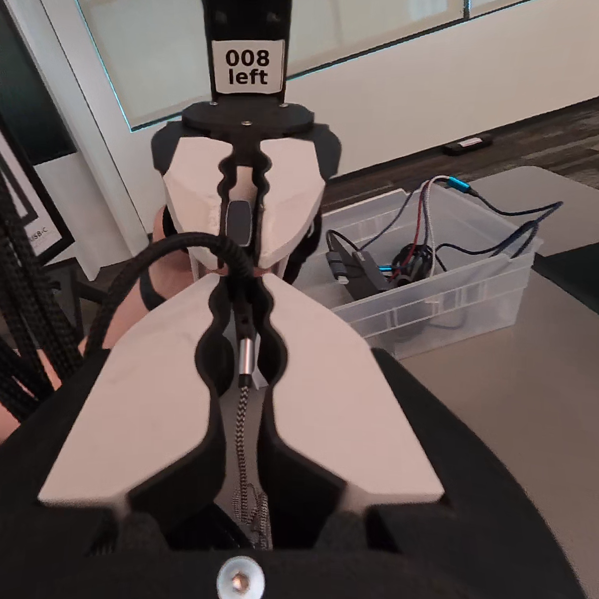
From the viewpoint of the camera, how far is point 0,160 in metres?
0.735

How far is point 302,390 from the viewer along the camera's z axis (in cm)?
8.4

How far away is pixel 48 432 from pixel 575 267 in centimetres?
58.3

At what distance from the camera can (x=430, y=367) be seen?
43.8cm

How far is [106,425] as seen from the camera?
72 mm

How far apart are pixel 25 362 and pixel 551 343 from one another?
18.33 inches

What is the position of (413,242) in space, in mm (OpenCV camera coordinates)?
(147, -76, 565)

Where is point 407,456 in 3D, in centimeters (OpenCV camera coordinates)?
(1.8, 2.8, 7.3)

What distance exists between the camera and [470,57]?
9.174 ft

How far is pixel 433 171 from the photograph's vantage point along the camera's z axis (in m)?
2.804

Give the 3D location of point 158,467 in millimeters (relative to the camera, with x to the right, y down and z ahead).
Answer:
(-24, 29, 65)

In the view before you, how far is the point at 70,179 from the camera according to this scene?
2414 mm

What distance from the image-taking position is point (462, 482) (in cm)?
7.0

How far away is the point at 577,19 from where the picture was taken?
280.9cm
